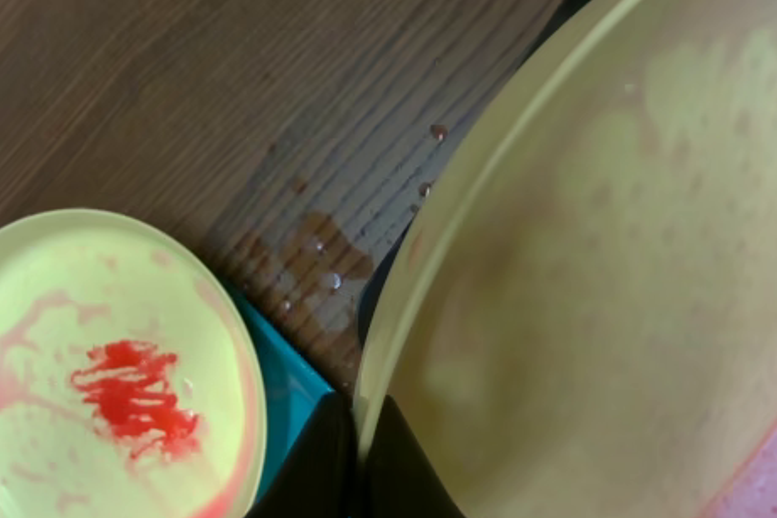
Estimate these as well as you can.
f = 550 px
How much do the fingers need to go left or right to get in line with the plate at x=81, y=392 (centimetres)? 13.3cm left.
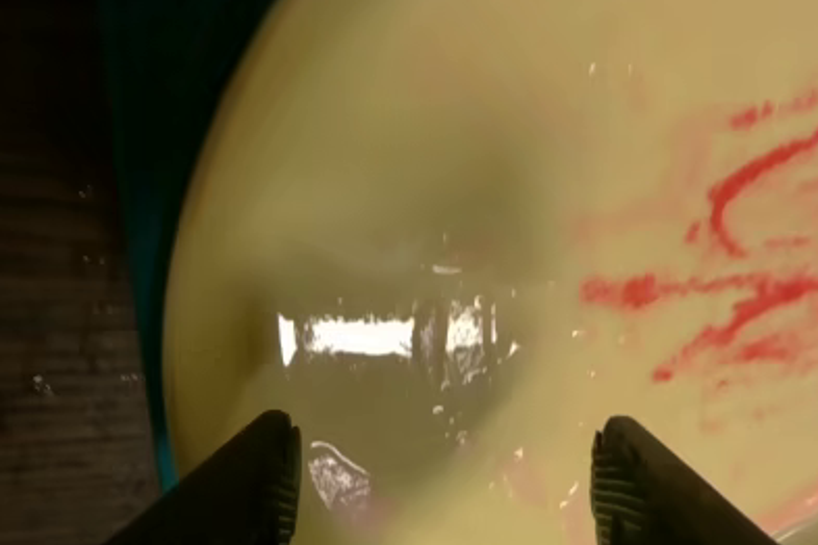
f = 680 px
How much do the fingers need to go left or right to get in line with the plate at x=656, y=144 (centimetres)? 3.4cm right.
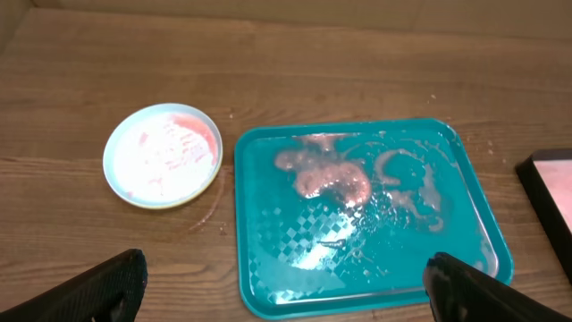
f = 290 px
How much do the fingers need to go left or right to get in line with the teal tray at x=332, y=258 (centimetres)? 6.8cm right.
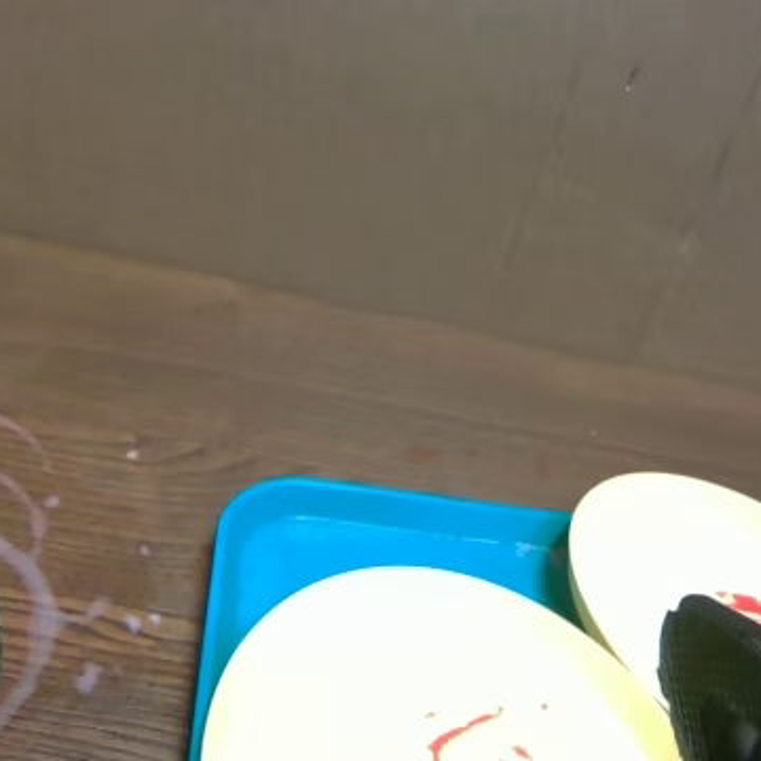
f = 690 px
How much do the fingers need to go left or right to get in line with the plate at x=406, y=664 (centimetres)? 3.1cm right.
